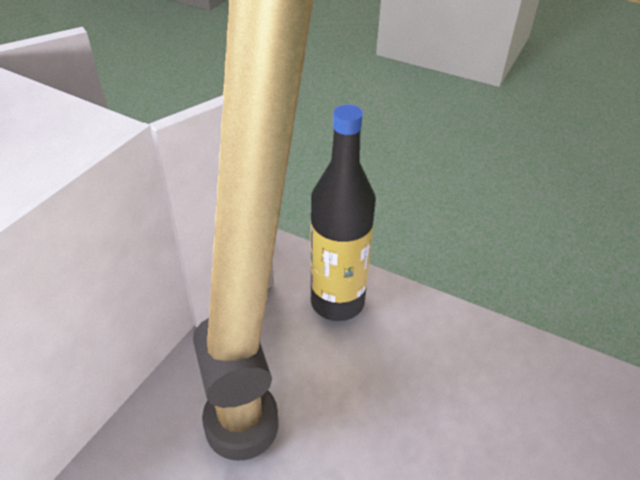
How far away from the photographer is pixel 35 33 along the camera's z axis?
295.9cm

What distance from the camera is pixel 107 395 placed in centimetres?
67.2

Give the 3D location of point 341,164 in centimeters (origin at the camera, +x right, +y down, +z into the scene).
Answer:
(2.3, -8.1, 64.1)

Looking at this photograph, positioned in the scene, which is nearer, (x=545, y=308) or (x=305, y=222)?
(x=545, y=308)

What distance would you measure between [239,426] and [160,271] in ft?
0.632

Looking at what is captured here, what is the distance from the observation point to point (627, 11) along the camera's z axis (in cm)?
324.8

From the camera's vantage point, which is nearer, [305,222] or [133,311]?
[133,311]

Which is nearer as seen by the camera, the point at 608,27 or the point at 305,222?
the point at 305,222

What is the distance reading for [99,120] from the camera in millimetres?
572

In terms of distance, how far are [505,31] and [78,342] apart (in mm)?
2362

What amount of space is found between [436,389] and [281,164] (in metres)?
0.423

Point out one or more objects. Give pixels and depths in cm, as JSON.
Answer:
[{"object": "bottle", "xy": [341, 224], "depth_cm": 67.2}]

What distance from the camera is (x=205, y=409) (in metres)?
0.665

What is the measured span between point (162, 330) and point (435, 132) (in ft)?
6.180

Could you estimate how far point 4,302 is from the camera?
19.33 inches

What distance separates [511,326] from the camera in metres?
0.796

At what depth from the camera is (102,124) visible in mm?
567

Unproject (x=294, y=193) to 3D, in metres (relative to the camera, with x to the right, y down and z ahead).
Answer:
(-0.091, -0.166, 2.120)
